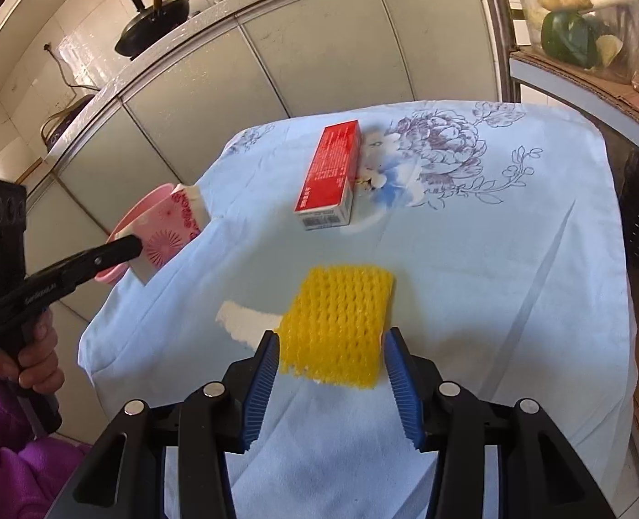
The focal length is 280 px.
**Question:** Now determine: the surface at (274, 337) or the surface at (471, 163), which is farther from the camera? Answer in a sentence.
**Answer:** Looking at the surface at (274, 337) and the surface at (471, 163), the one further back is the surface at (471, 163).

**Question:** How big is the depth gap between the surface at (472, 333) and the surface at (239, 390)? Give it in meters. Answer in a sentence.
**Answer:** Along the viewing axis, the surface at (472, 333) lies beyond the surface at (239, 390) by 0.054 meters.

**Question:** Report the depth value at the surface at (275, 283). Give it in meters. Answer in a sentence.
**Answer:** As far as I can tell, the surface at (275, 283) is 0.215 meters from the camera.

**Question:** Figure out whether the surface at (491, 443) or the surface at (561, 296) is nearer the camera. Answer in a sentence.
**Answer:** For the surface at (561, 296) versus the surface at (491, 443), closer to the camera is the surface at (491, 443).

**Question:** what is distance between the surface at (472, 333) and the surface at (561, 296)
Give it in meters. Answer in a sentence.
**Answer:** The direct distance between the surface at (472, 333) and the surface at (561, 296) works out to 0.062 meters.

